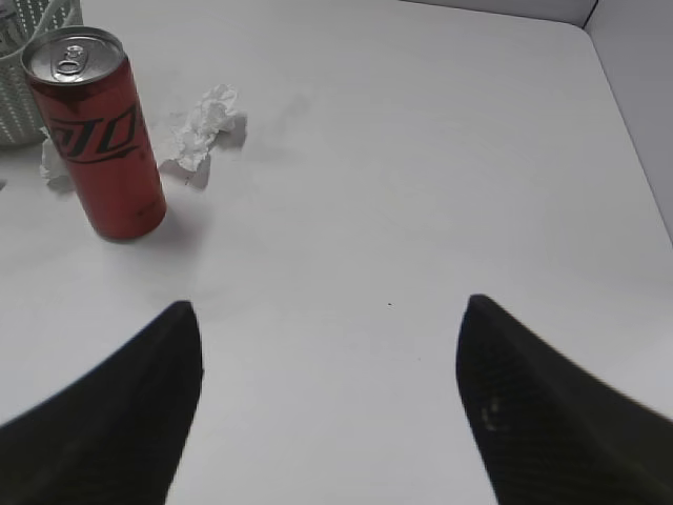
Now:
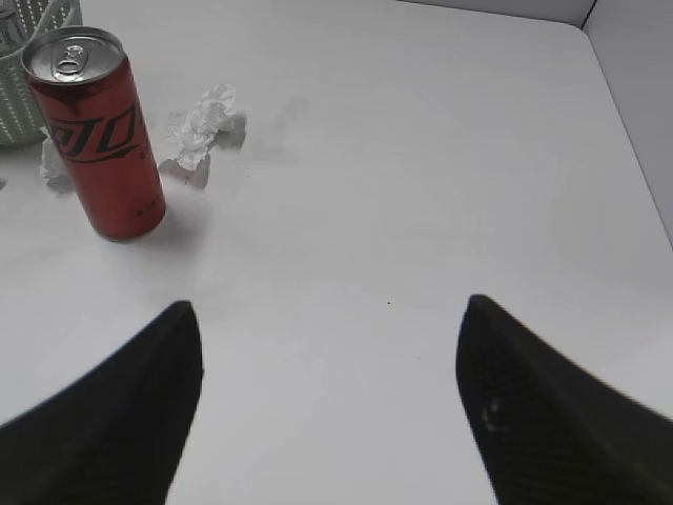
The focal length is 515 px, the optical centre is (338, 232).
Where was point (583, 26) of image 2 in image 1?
[584, 26]
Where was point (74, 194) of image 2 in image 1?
[74, 194]
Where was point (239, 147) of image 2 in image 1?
[239, 148]
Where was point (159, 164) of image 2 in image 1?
[159, 164]
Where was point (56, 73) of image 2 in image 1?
[56, 73]
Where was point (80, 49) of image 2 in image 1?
[80, 50]
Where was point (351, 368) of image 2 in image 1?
[352, 370]
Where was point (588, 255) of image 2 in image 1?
[590, 255]
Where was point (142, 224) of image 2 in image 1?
[143, 225]
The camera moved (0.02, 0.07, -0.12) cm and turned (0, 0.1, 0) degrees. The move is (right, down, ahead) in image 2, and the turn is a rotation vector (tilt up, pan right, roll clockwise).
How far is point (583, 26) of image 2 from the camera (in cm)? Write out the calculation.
Match in image 1: (584, 26)
Lens distortion: small
Corrected for the turn = (584, 26) rotated by (0, -0.1, 0) degrees = (583, 26)
Parallax in x = 583 - 583 = 0 px, too small to triangulate
Depth ≈ 63.0 cm
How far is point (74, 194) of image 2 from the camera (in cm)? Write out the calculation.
Match in image 1: (74, 194)
Lens distortion: small
Corrected for the turn = (74, 194) rotated by (0, -0.1, 0) degrees = (73, 194)
Parallax in x = 73 - 74 = -1 px, too small to triangulate
Depth ≈ 39.8 cm
